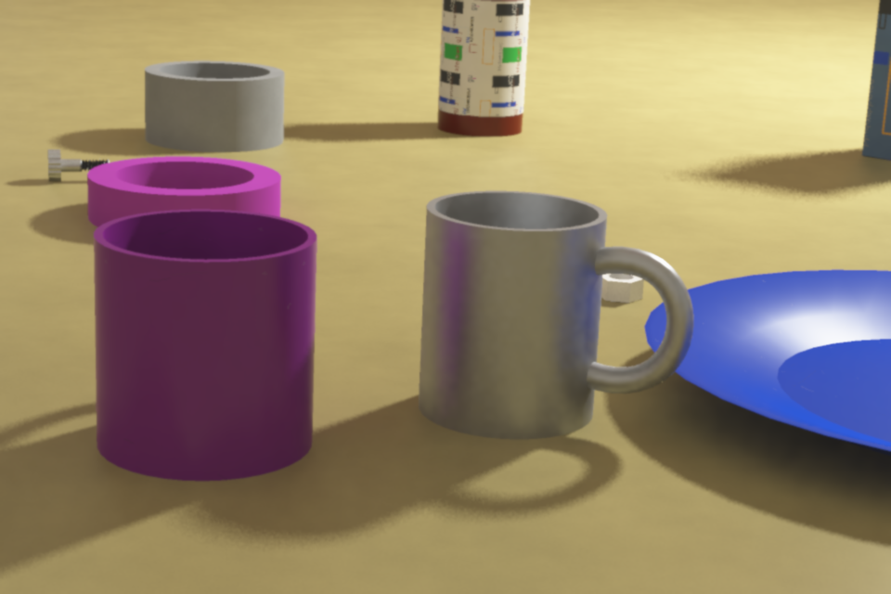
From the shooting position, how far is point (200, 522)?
0.516 meters

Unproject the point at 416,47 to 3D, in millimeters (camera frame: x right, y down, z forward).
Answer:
(-30, -255, 1685)

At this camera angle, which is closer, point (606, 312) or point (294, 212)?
point (606, 312)

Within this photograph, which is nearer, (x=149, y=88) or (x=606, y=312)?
(x=606, y=312)

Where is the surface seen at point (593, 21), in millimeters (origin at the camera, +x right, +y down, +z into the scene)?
(181, -336, 2005)

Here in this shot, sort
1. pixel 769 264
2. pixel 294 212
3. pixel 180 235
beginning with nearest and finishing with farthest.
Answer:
pixel 180 235, pixel 769 264, pixel 294 212

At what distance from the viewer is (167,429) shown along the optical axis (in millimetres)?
543

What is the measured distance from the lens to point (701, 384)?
602 mm

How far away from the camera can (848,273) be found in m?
0.774

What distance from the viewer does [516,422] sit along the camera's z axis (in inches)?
23.50

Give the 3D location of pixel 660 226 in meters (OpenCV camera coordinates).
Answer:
(0.123, -0.040, 0.943)

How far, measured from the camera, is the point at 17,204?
3.038 ft

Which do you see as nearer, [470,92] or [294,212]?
[294,212]

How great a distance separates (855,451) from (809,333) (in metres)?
0.128

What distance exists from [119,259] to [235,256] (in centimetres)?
7.1

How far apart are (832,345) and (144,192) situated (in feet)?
1.196

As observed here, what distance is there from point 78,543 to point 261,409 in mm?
81

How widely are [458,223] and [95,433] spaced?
5.89 inches

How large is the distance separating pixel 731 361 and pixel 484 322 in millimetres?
131

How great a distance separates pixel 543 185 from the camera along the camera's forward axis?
1042mm

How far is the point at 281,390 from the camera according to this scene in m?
0.553

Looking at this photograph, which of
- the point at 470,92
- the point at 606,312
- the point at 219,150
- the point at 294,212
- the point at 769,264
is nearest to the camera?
the point at 606,312

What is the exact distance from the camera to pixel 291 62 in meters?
1.537
